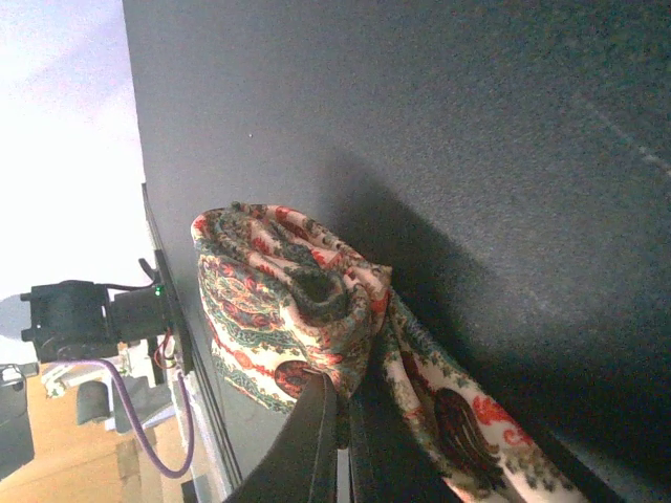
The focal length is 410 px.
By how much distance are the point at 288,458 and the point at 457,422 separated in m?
0.031

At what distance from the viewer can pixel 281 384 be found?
0.091 metres

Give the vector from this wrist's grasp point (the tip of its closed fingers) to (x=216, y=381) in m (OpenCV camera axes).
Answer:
(-0.102, 0.078, 0.259)

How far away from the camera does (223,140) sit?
200 millimetres

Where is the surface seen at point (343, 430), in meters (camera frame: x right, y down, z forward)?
(0.002, 0.034, 0.079)

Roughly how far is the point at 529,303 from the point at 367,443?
0.032 metres

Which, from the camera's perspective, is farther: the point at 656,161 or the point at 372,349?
the point at 372,349

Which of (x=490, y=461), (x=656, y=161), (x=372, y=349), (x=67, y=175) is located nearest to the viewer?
(x=656, y=161)

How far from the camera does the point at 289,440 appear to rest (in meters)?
0.062

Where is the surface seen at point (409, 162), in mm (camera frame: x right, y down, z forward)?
(15, -18, 80)

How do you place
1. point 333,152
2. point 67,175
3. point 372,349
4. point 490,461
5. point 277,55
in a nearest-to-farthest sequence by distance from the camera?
point 490,461 → point 372,349 → point 333,152 → point 277,55 → point 67,175

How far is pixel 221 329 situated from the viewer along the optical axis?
0.097m

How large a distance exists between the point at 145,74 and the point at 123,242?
362 mm

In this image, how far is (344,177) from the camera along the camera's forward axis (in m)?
0.103

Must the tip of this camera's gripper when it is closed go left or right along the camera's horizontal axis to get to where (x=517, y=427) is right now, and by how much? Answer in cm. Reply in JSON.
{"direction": "right", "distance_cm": 2.6}

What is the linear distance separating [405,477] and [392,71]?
0.070 m

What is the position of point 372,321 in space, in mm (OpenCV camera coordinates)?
(8, 14, 83)

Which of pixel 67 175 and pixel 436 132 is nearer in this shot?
pixel 436 132

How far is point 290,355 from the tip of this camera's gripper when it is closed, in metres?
0.018

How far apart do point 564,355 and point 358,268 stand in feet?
0.141

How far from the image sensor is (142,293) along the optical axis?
1.594ft

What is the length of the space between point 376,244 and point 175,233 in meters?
0.376

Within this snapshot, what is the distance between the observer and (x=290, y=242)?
0.098 metres

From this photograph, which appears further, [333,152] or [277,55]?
[277,55]

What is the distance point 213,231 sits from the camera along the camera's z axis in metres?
0.099

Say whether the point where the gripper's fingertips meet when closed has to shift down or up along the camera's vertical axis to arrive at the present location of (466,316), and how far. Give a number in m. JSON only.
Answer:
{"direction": "up", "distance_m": 0.022}

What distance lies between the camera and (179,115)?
0.302 meters
